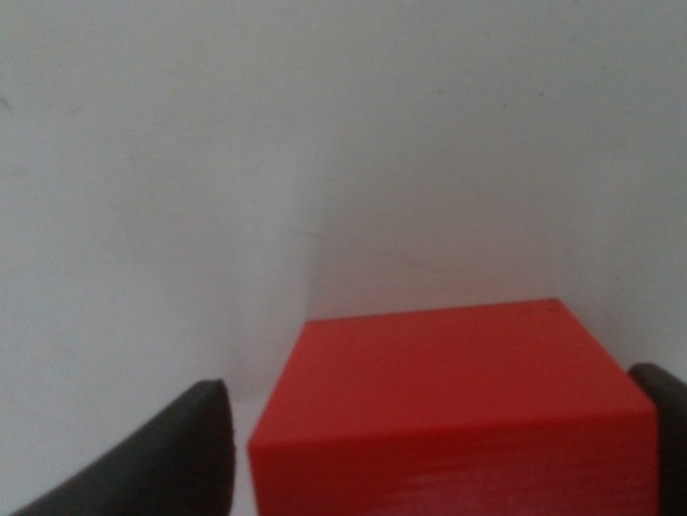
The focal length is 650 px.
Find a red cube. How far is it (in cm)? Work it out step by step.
Location: (447, 409)
Opposite edges: (265, 407), (653, 407)
Span in pixels = 653 - 265 = 388 px
True span ≈ 5.4 cm
Distance = focal length * true span / span in pixels = 650 * 5.4 / 388 = 9.0 cm
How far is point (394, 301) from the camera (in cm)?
12.7
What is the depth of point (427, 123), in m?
0.121
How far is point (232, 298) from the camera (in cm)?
12.6
